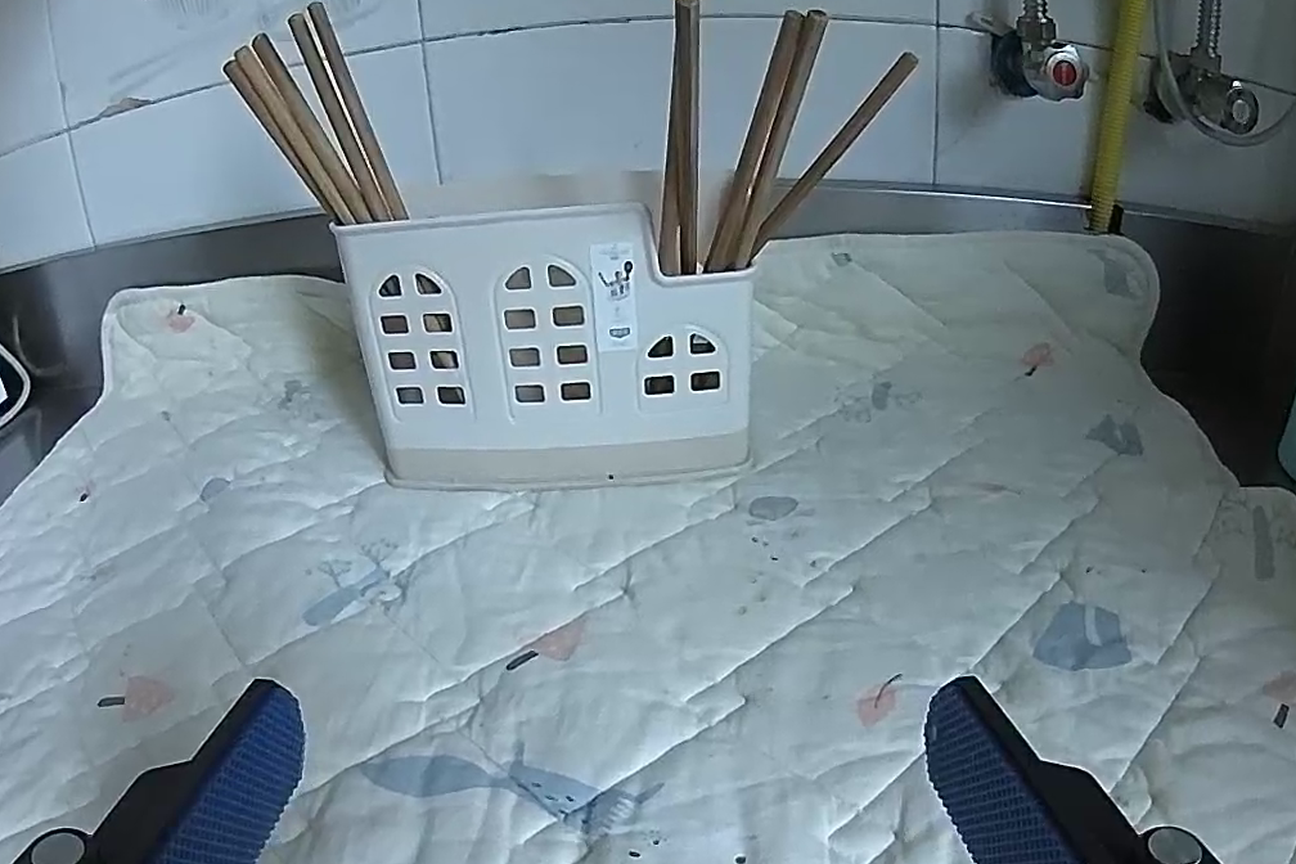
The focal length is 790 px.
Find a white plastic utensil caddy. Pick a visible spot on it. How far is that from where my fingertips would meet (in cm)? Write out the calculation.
Where the fingertips would meet: at (615, 685), depth ≈ 12.9 cm
White plastic utensil caddy: at (529, 350), depth ≈ 36.4 cm
Forward = object depth - fingertip depth = 36.4 - 12.9 = 23.5 cm
Right of the fingertips ≈ -3.8 cm
Down from the fingertips ≈ -9.1 cm
Distance = sqrt(forward^2 + right^2 + down^2) = sqrt(23.5^2 + (-3.8)^2 + (-9.1)^2) = 25.5 cm
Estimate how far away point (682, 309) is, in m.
0.355
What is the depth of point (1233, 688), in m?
0.234
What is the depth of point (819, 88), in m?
0.448
